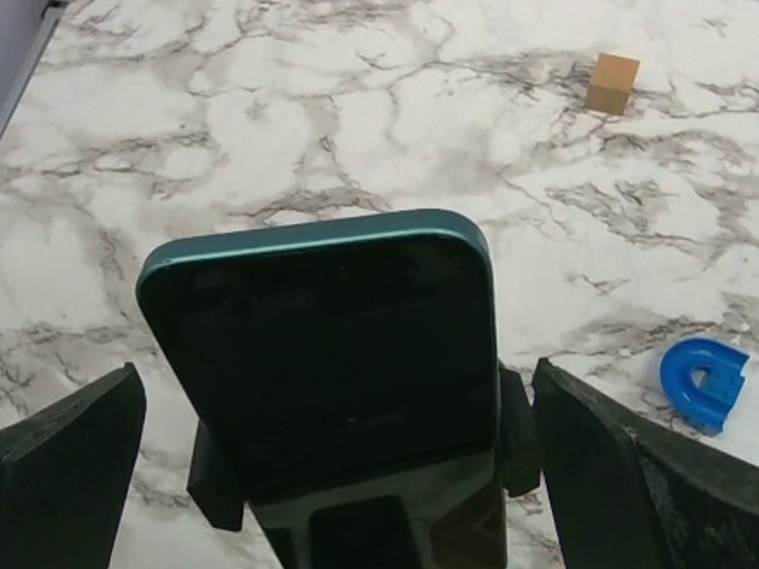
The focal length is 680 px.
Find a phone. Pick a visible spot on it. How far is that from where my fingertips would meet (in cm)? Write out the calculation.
Where the fingertips would meet: at (335, 386), depth ≈ 14.9 cm
Phone: at (330, 345), depth ≈ 13.6 cm
Forward = object depth - fingertip depth = 13.6 - 14.9 = -1.3 cm
Right of the fingertips ≈ -0.1 cm
Down from the fingertips ≈ -1.0 cm
Distance = √(forward² + right² + down²) = √((-1.3)² + (-0.1)² + (-1.0)²) = 1.6 cm
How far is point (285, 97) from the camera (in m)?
0.476
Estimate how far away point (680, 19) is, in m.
0.447
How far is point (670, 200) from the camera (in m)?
0.404
